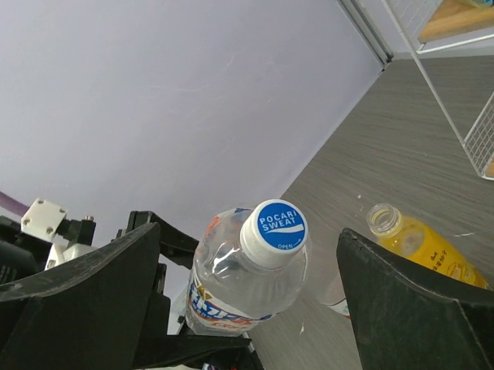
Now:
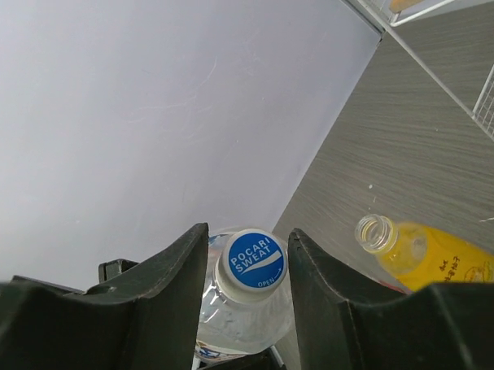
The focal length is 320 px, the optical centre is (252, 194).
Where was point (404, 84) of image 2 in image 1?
[401, 111]
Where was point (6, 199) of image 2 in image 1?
out of view
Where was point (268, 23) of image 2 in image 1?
[288, 33]
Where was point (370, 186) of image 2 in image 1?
[359, 196]
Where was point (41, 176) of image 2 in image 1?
[40, 132]
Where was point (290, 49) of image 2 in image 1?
[303, 61]
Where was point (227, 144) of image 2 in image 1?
[228, 137]
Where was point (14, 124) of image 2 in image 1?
[24, 75]
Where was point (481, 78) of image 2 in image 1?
[469, 117]
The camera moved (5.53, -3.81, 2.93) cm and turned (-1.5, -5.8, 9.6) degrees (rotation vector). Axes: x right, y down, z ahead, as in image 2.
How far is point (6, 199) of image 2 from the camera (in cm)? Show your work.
Same point in image 1: out of view, so can't triangulate
Depth by eye ≈ 64.9 cm
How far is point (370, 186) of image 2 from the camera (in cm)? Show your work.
Same point in image 1: (359, 196)
Lens distortion: small
Corrected for the turn = (359, 196) rotated by (1.5, 5.8, -9.6) degrees = (394, 166)
Parallax in x = 394 − 370 = 24 px
Pixels from centre = 394 − 252 = 142 px
Depth = (focal length × move right − pixels from centre × move ahead) ÷ parallax = (320 × 5.53 − 142 × 2.93) ÷ 24 = (1769.6 − 416.06) ÷ 24 = 1353.54 ÷ 24 = 56.4 cm
